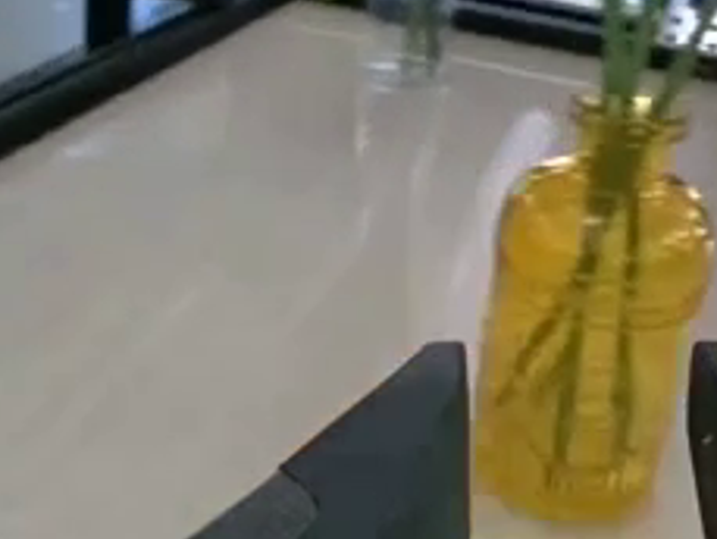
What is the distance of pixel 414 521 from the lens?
73 millimetres

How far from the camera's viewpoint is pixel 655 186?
287 mm

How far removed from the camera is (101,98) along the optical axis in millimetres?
587

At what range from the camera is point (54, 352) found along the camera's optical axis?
1.273 feet

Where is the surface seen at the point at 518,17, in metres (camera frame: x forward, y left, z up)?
(0.735, -0.119, 0.187)

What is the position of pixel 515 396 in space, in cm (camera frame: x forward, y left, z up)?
(31.5, -5.0, -3.9)

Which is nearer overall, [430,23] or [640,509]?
[640,509]

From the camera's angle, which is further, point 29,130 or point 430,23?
point 430,23

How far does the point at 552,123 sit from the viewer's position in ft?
2.002

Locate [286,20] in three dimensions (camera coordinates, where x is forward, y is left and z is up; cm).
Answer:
(74.4, 5.0, 18.2)

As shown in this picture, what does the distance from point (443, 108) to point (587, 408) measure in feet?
1.141

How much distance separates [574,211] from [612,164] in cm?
1.8

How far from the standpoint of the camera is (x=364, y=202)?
0.509 m

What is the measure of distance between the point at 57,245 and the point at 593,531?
259mm

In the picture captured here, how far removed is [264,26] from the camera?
2.383 ft

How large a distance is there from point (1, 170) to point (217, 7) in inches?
9.44

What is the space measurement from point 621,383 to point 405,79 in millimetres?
389

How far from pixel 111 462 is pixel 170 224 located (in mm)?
159

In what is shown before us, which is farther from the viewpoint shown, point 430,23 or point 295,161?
point 430,23

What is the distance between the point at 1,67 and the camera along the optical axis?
9.258 feet

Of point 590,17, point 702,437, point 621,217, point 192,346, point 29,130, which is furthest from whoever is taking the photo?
point 590,17

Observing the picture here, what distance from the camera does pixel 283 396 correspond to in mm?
376

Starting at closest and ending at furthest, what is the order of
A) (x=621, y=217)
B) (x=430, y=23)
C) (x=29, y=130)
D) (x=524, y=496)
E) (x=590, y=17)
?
(x=621, y=217) → (x=524, y=496) → (x=29, y=130) → (x=430, y=23) → (x=590, y=17)
